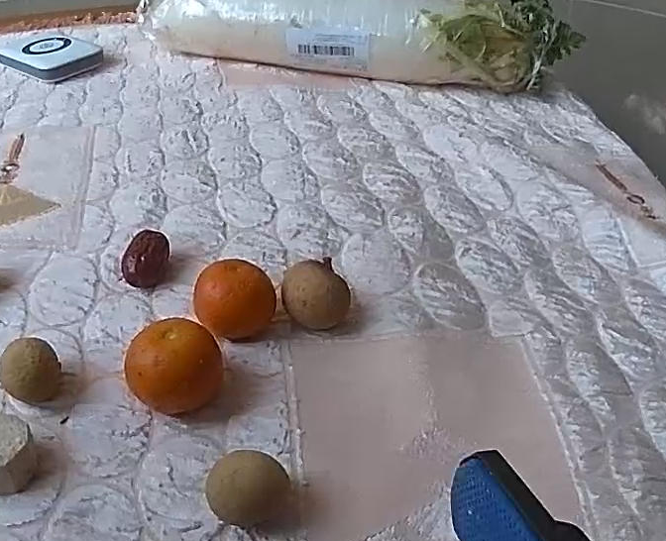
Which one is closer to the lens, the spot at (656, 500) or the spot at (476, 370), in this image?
The spot at (656, 500) is the nearer one.
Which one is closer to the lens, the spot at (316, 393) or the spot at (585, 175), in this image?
The spot at (316, 393) is the nearer one.
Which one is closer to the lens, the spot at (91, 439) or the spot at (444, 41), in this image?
The spot at (91, 439) is the nearer one.
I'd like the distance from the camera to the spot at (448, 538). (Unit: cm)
18.3 cm from the camera.
